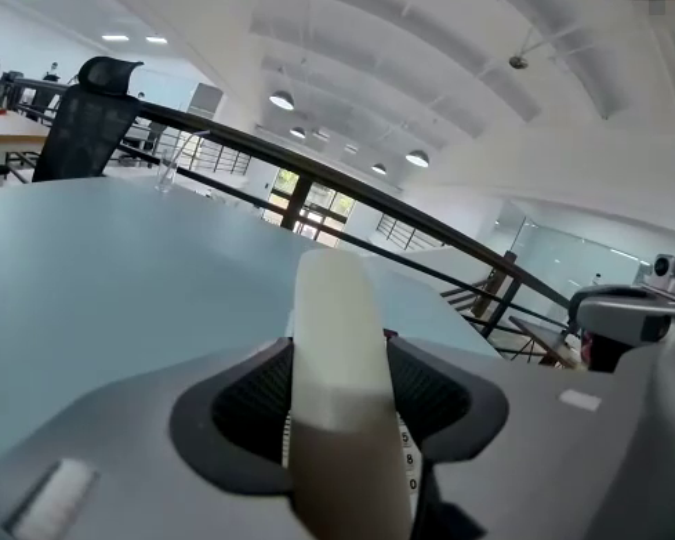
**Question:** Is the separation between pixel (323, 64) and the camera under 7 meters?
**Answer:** Yes.

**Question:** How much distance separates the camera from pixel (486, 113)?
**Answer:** Around 265.8 centimeters.

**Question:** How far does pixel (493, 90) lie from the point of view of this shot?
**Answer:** Around 209.0 centimeters.

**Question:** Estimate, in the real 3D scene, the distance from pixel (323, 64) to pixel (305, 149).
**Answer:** Around 332.5 centimeters.

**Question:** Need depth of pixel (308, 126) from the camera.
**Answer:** Around 567.7 centimeters.

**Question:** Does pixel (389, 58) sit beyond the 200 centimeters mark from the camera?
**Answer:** Yes.

